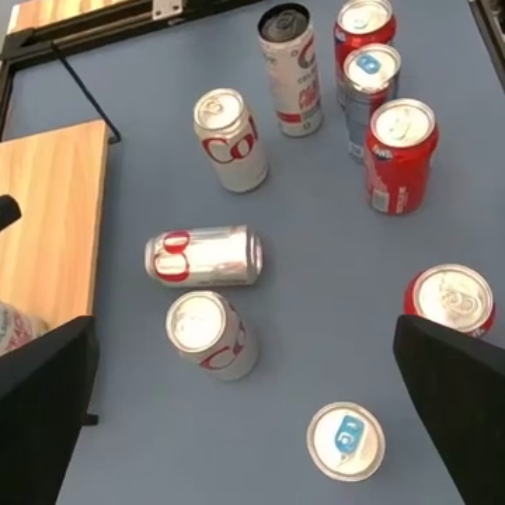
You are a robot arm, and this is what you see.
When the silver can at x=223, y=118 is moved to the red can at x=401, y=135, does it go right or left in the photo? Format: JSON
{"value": "right"}
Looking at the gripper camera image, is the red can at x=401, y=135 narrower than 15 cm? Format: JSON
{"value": true}
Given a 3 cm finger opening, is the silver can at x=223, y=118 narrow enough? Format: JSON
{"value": false}
